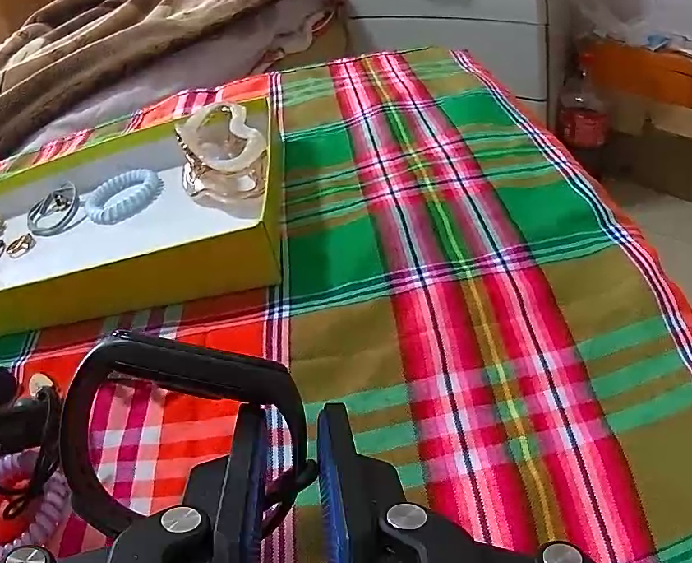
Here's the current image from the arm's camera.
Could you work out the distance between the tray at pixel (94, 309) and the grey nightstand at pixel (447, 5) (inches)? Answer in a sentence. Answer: The 3D distance between the tray at pixel (94, 309) and the grey nightstand at pixel (447, 5) comes to 31.8 inches.
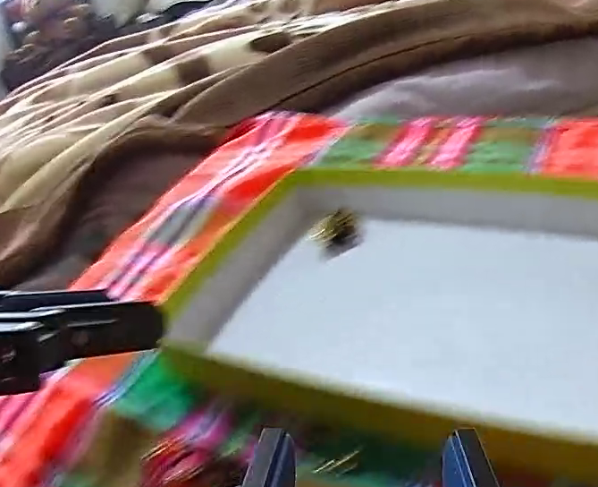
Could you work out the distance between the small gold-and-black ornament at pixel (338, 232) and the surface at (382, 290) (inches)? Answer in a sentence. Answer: The 3D distance between the small gold-and-black ornament at pixel (338, 232) and the surface at (382, 290) comes to 2.1 inches.
